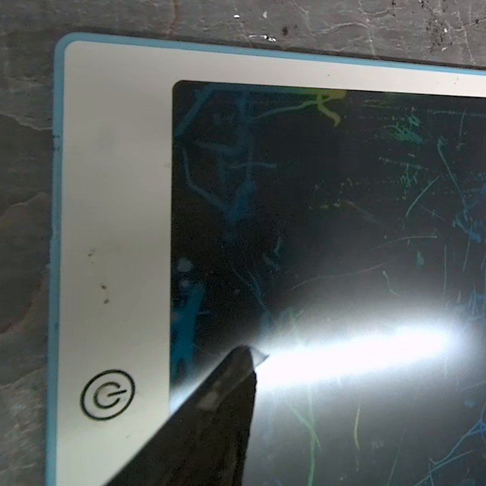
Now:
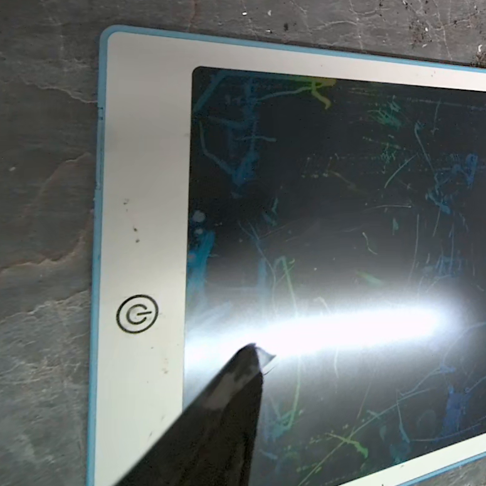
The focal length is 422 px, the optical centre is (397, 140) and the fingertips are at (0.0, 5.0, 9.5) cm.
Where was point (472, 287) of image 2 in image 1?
out of view
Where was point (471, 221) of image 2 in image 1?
out of view
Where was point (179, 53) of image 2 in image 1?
[154, 65]
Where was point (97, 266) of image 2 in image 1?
[54, 338]
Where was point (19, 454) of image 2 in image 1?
out of view
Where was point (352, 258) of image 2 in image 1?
[372, 302]
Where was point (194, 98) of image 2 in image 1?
[175, 119]
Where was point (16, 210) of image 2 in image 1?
out of view
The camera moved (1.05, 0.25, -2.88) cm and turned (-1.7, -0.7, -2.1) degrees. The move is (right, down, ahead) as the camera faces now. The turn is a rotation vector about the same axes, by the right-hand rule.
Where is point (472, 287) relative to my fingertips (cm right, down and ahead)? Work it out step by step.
Match in image 1: out of view, so can't triangulate
Estimated depth ≈ 21.7 cm
Right of the camera ≈ 3.8 cm
Down from the camera ≈ 7.1 cm
Offset = (right, down, depth) − fingertips = (3.8, 7.1, 21.7) − (0.0, 5.0, 9.5) = (3.8, 2.1, 12.2) cm
Would the fingertips close on that exact spot? no
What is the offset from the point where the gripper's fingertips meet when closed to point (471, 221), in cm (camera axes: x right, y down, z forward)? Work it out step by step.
Match in image 1: out of view, so can't triangulate
Estimated depth ≈ 21.8 cm
Right of the camera ≈ 3.8 cm
Down from the camera ≈ 3.9 cm
Offset = (right, down, depth) − fingertips = (3.8, 3.9, 21.8) − (0.0, 5.0, 9.5) = (3.8, -1.1, 12.3) cm
Would the fingertips close on that exact spot? no
